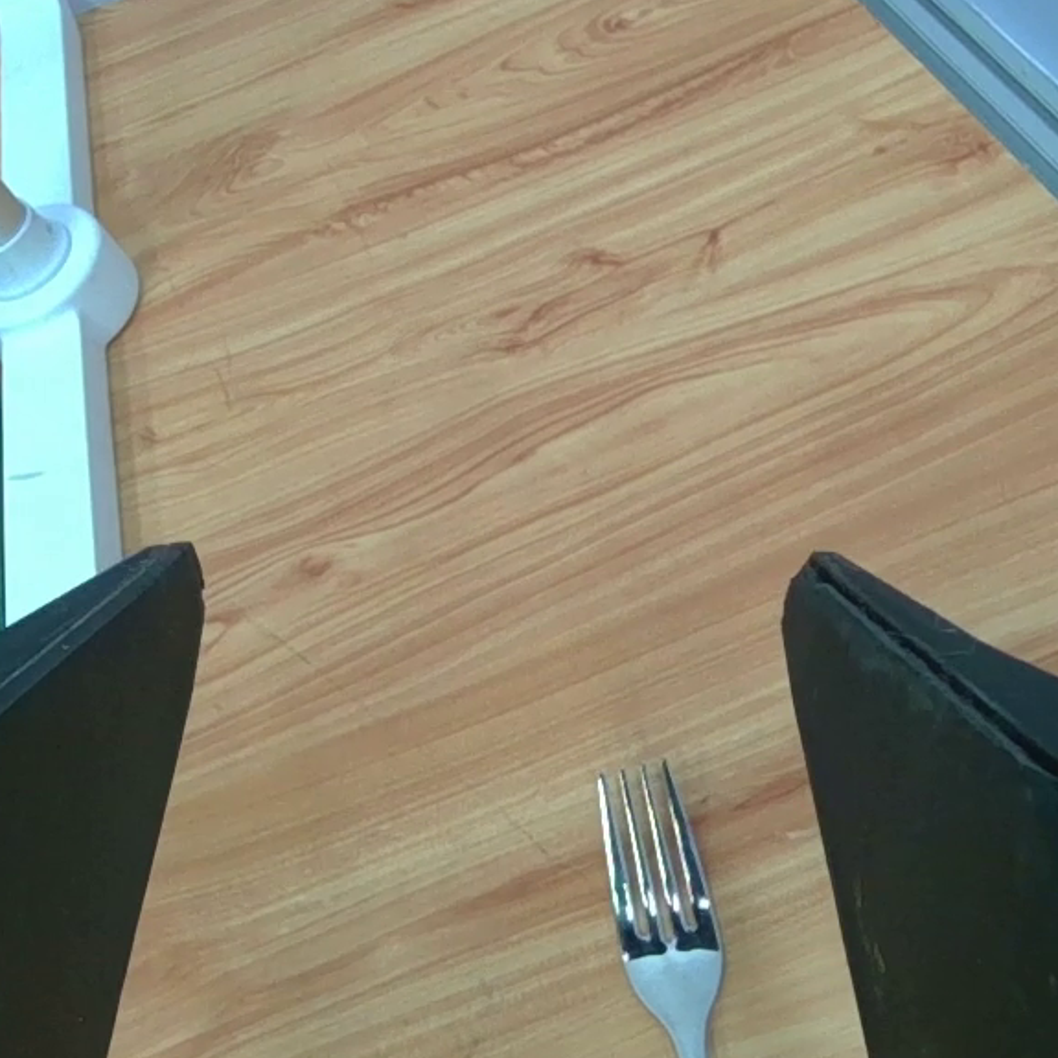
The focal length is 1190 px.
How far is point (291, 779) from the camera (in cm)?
31.7
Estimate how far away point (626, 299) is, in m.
0.389
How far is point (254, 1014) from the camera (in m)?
0.285
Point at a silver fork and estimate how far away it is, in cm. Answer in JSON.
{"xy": [665, 917], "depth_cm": 27.8}
